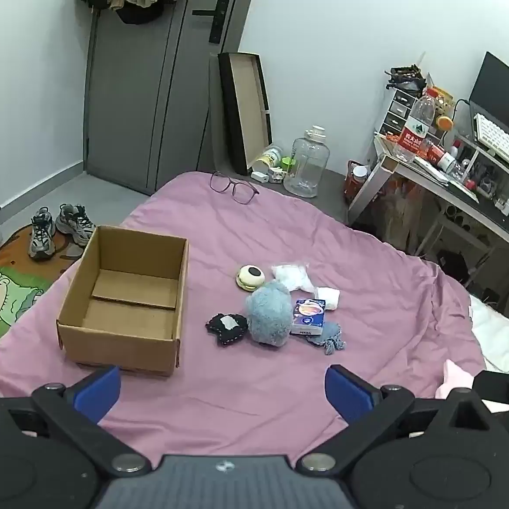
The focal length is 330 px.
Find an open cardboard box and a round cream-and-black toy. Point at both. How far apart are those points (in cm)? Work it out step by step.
Open cardboard box: at (123, 299), depth ≈ 51.9 cm
Round cream-and-black toy: at (251, 277), depth ≈ 59.5 cm
Offset in the image plane ≈ 22.1 cm
Depth offset = 59.5 − 51.9 = 7.6 cm
Total distance = √(offset in the image plane² + depth offset²) = √(22.1² + 7.6²) = 23.4 cm
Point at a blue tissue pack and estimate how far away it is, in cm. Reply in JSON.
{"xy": [307, 317], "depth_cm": 53.1}
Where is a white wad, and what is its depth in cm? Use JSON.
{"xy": [329, 297], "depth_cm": 58.4}
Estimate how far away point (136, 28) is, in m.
1.105
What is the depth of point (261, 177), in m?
1.024
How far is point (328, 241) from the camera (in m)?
0.762
